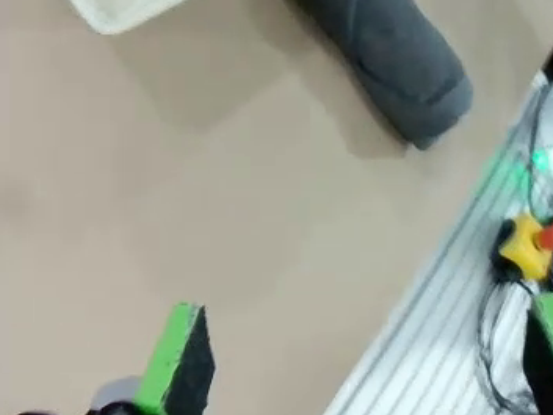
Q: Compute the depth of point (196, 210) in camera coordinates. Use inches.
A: 15.3 inches
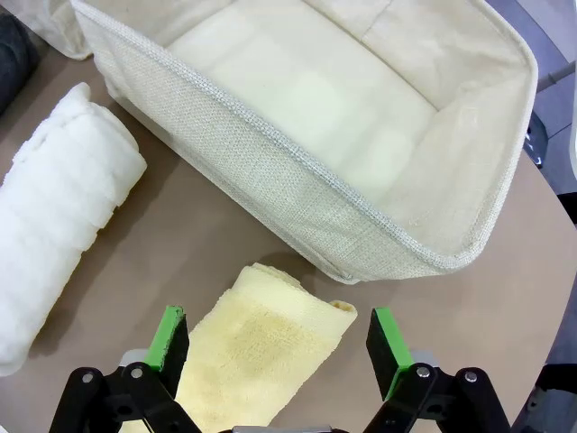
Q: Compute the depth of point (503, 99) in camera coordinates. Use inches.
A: 8.1 inches
